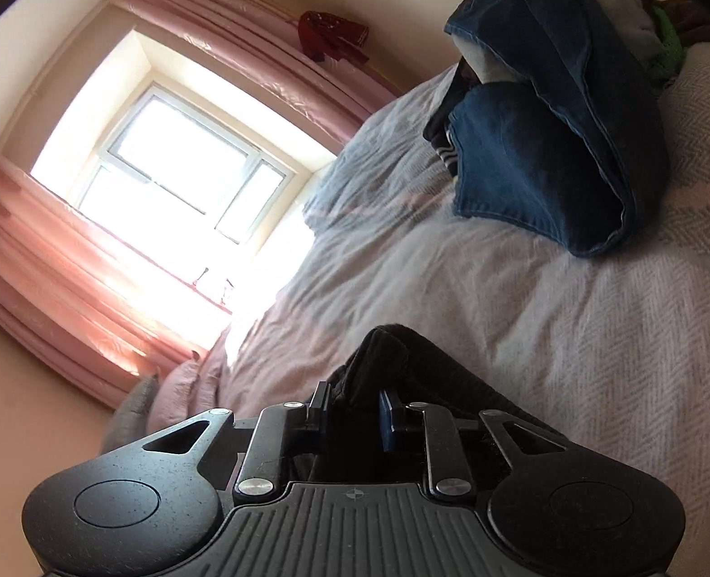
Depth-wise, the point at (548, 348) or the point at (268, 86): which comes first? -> Closer: the point at (548, 348)
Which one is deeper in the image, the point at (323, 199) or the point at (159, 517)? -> The point at (323, 199) is further away.
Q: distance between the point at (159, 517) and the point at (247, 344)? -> Roughly 98.6 centimeters.
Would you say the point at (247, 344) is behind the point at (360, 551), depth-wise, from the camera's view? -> Yes.
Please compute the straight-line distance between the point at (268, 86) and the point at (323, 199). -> The distance is about 107.8 centimeters.
